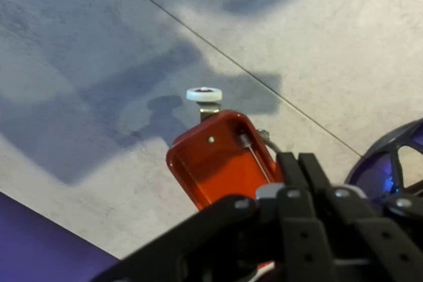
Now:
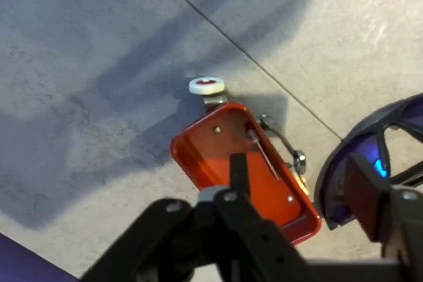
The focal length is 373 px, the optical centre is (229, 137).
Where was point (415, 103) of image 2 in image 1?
out of view
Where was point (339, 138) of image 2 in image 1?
[358, 154]
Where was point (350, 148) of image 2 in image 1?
[369, 163]
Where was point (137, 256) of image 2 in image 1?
on the gripper
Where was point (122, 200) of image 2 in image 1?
[178, 210]
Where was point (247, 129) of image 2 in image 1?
moved
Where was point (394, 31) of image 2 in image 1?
[402, 65]
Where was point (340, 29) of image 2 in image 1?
[353, 66]
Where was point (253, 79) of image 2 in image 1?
[281, 110]
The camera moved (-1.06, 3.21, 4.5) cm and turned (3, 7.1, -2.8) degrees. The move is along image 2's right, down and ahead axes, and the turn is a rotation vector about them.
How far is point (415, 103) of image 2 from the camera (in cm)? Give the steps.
In image 1: out of view, so can't triangulate
Depth by eye ≈ 22.7 cm
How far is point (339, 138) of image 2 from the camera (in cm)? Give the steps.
In image 1: (358, 154)
Lens distortion: small
With the camera's turn undone = (358, 154) rotated by (-3, -7.1, 2.8) degrees = (307, 178)
Shift in y = 178 − 138 = 40 px
Pixels from centre = 178 − 137 = 41 px
Depth = (focal length × move down − pixels from centre × move ahead) / shift = (373 × 3.21 − 41 × 4.5) / 40 = (1197.33 − 184.5) / 40 = 1012.83 / 40 = 25.3 cm
